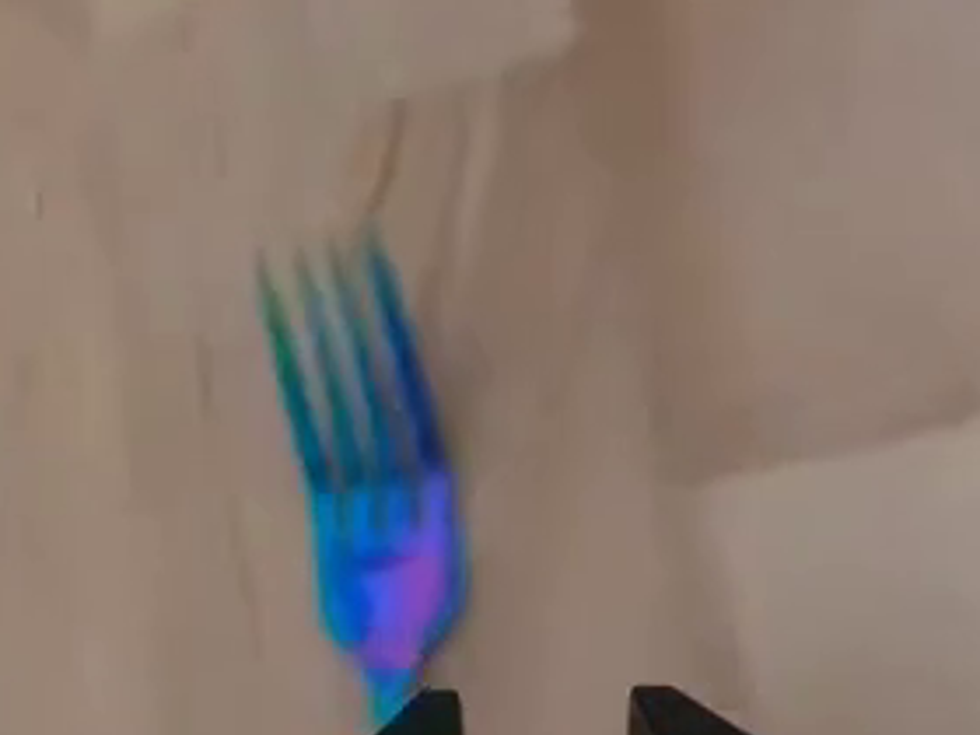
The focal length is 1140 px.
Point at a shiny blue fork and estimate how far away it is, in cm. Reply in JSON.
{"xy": [376, 470], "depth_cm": 18.3}
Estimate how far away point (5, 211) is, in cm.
21.8
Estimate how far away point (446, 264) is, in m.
0.187
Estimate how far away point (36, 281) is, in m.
0.213
